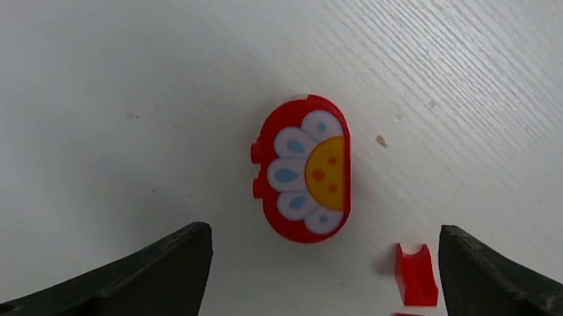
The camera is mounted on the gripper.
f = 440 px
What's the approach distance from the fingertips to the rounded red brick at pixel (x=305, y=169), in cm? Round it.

4 centimetres forward.

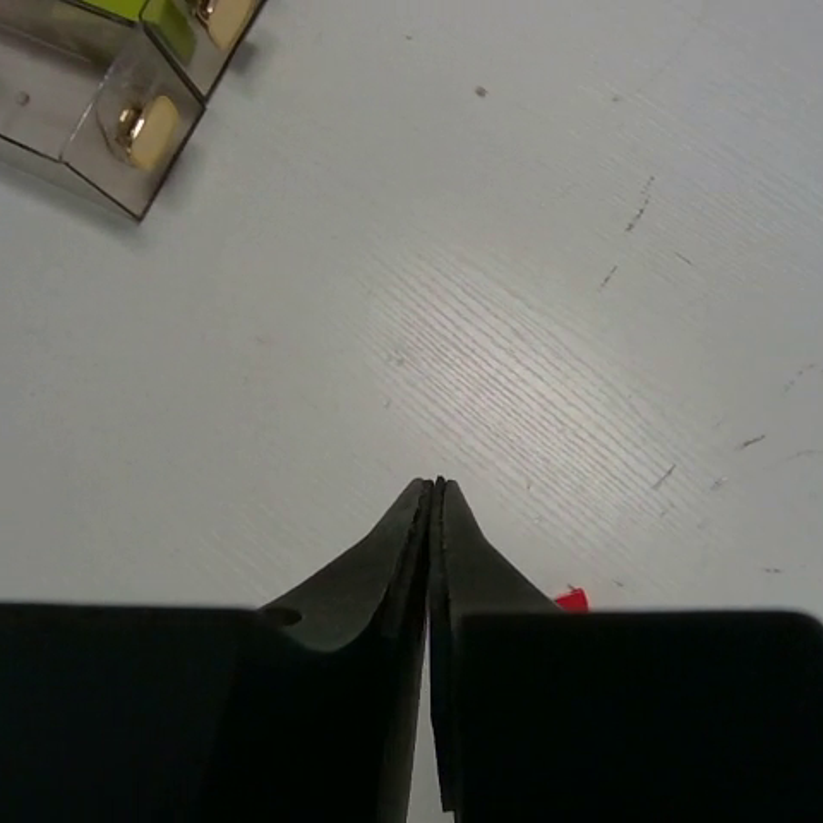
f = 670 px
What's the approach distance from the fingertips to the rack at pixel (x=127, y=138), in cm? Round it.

24 centimetres forward.

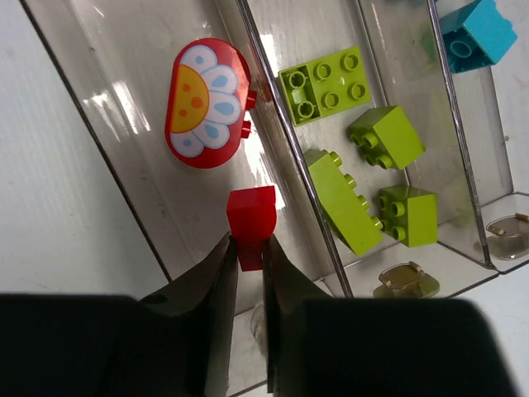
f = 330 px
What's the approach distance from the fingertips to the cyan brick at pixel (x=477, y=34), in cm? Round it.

10 centimetres forward.

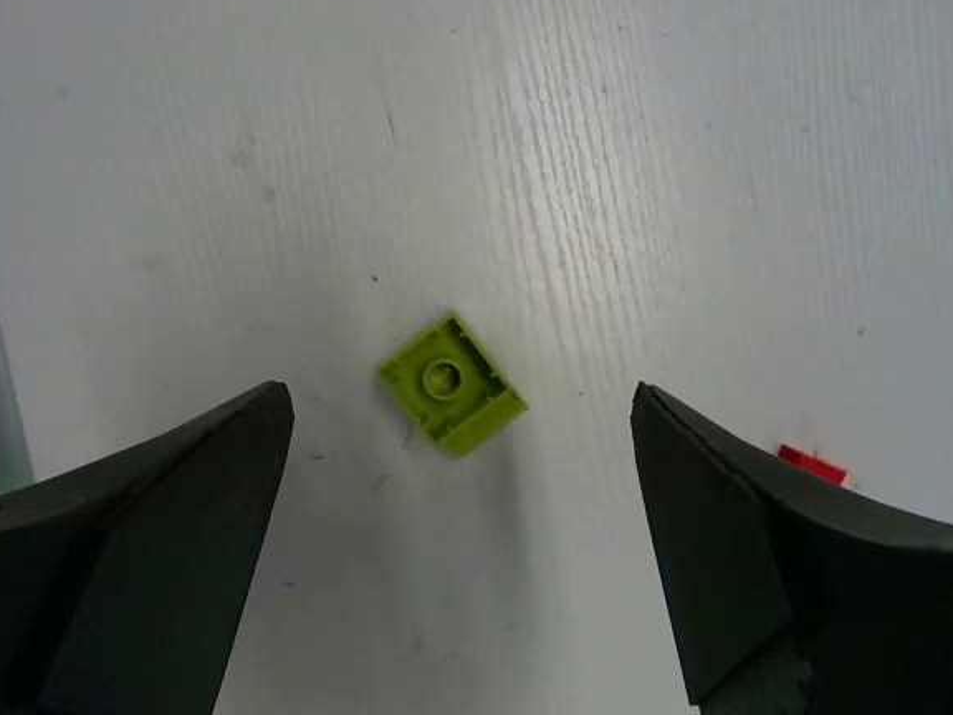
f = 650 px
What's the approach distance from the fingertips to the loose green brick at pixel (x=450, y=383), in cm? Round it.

4 centimetres forward.

